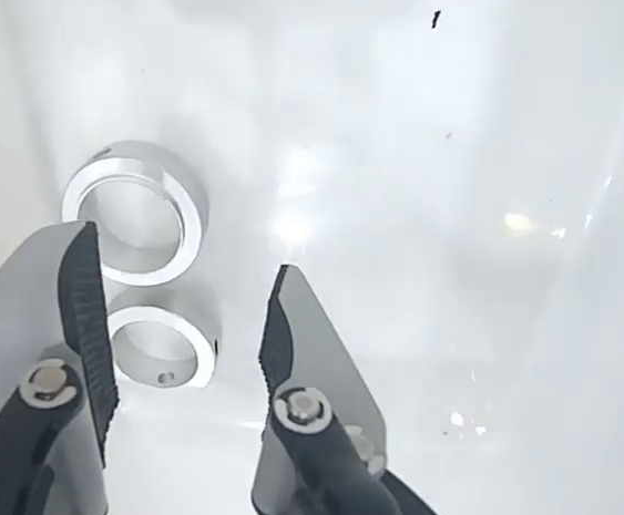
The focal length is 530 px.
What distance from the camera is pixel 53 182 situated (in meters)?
0.176

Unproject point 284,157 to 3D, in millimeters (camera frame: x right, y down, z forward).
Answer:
(-9, -32, 173)

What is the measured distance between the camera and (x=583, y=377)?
22.4 cm

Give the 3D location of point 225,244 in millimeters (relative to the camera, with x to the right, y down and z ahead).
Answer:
(-30, -5, 189)

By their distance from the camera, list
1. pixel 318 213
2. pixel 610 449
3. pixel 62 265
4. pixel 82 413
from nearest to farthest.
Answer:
pixel 82 413, pixel 62 265, pixel 318 213, pixel 610 449

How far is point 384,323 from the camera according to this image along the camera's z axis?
0.684 feet

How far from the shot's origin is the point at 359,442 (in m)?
0.090

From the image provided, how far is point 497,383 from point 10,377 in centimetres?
19.0

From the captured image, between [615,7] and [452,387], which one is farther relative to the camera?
[452,387]

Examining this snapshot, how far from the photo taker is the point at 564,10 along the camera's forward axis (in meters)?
0.155

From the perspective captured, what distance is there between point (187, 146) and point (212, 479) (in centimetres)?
17.5

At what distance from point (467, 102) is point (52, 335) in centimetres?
13.2

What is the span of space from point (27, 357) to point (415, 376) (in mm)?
168

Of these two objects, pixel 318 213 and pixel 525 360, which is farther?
pixel 525 360

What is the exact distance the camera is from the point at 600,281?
0.200 meters

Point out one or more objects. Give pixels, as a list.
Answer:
- metal ring [136,154]

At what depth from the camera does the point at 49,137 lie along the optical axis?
6.57 inches

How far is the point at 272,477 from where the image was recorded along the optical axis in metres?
0.086
